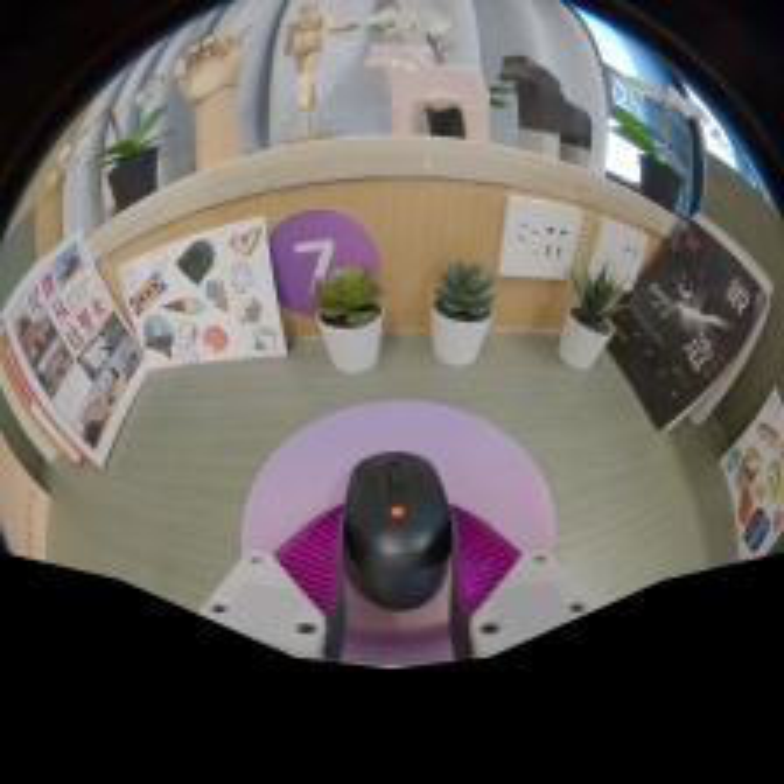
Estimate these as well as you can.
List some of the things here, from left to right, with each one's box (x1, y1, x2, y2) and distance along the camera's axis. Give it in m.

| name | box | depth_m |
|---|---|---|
| white sticker sheet | [119, 217, 287, 368] | 0.269 |
| purple round mouse pad | [242, 399, 556, 634] | 0.224 |
| small potted succulent | [315, 266, 385, 374] | 0.258 |
| small potted succulent | [430, 262, 494, 368] | 0.267 |
| white wall socket | [497, 196, 581, 280] | 0.254 |
| small potted succulent | [560, 266, 630, 371] | 0.266 |
| white wall socket | [588, 217, 648, 290] | 0.252 |

